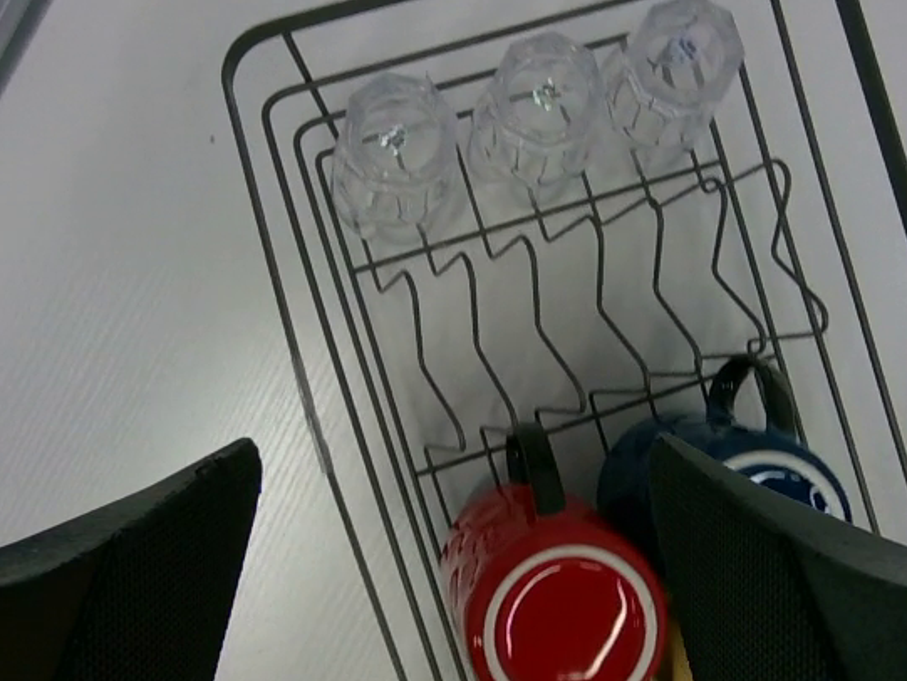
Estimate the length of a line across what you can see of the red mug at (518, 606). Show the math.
True size ≈ 7.3 cm
Edges: (466, 648), (612, 533)
Apparent size = √((612 − 466)² + (648 − 533)²) = 186 px
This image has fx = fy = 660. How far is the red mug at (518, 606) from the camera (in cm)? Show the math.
Distance from the camera = focal length × true size ÷ apparent size = 660 × 7.3 ÷ 186 = 25.9 cm
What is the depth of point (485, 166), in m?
0.348
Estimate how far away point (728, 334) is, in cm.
36.5
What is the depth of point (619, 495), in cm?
31.3
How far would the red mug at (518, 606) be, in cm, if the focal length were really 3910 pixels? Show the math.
Distance from the camera = focal length × true size ÷ apparent size = 3910 × 7.3 ÷ 186 = 153.5 cm
